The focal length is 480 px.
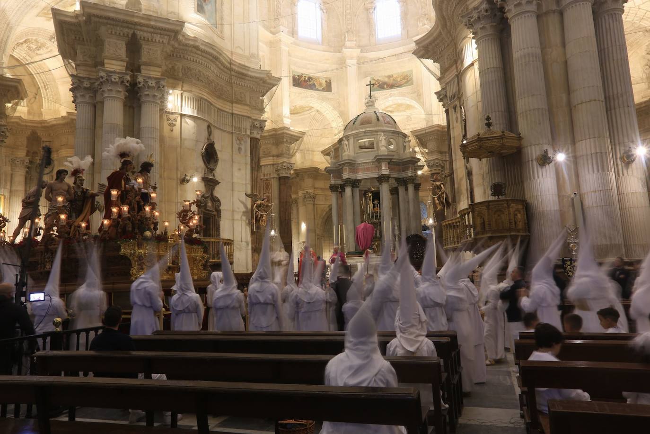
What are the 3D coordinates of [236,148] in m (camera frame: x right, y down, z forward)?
(-4.00, -3.11, 21.61)

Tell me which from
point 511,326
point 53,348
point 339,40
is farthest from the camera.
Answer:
point 339,40

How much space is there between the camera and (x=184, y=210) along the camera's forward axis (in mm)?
15992

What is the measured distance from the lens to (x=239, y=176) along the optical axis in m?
21.5

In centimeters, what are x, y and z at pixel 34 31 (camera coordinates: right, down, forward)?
(-1429, -908, 2355)

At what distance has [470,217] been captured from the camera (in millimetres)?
13414

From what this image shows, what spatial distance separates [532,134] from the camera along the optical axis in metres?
12.1

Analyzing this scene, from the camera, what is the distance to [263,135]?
2870 centimetres

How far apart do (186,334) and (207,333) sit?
11.1 inches

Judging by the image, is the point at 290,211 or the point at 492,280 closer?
the point at 492,280

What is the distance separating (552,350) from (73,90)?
17840 mm

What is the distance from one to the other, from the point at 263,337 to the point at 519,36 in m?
10.8

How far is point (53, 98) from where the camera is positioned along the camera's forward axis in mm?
25750

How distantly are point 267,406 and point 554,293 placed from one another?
546 centimetres

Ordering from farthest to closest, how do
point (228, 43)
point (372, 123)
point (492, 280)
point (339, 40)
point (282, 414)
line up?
point (339, 40) > point (372, 123) > point (228, 43) > point (492, 280) > point (282, 414)

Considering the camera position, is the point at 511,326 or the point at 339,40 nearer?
the point at 511,326

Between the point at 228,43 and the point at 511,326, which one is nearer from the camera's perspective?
the point at 511,326

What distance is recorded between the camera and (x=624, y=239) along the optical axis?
11438mm

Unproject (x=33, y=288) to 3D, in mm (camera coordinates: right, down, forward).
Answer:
(-6922, 1704, 11383)

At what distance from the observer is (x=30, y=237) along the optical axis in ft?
20.0

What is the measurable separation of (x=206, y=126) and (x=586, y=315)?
16213 mm

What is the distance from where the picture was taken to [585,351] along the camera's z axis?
4.31 metres

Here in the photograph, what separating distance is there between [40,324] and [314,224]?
27382 millimetres
